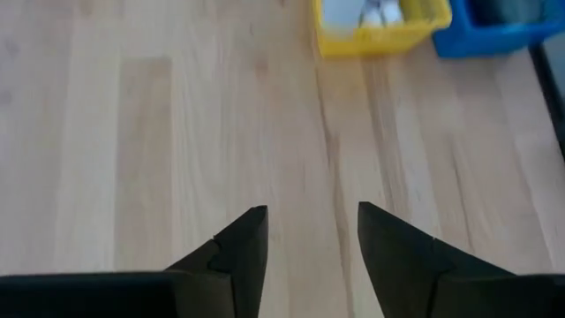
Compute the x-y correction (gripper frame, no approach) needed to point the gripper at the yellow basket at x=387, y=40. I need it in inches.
Right: 3.2in; up: 2.8in

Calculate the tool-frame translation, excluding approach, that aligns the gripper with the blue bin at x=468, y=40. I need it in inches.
Right: 5.9in; up: 2.8in

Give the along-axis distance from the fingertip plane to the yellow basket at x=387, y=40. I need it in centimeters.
17.8cm

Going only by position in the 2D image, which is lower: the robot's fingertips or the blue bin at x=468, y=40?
The robot's fingertips

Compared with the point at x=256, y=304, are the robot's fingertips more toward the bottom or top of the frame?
Top

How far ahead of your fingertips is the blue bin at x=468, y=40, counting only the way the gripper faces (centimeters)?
17.3cm

